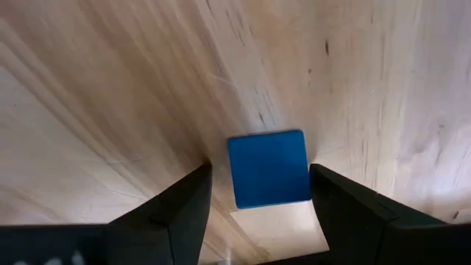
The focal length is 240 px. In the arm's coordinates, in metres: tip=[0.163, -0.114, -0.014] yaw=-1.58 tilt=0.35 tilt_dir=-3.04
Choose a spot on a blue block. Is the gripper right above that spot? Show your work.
Blue block: pixel (267, 155)
Spot straight below the gripper: (263, 173)
Error right in the picture ≈ 0.001 m
Error up in the picture ≈ 0.016 m
Picture right, in the arm's axes = (cos(yaw), sin(yaw)) = (cos(-1.58), sin(-1.58)) = (-0.009, -1.000)
Picture up, in the arm's axes = (-sin(yaw), cos(yaw)) = (1.000, -0.009)
Move = error right × picture right + error up × picture up = 0.001 × (-0.009, -1.000) + 0.016 × (1.000, -0.009) = (0.016, -0.001) m
Target = tip + move = (0.163, -0.114) + (0.016, -0.001) = (0.179, -0.115) m
Length of the move = √(0.016² + (-0.001)²) = 0.016 m
Lined up (within 0.02 m)? 0.016 < 0.02, so yes
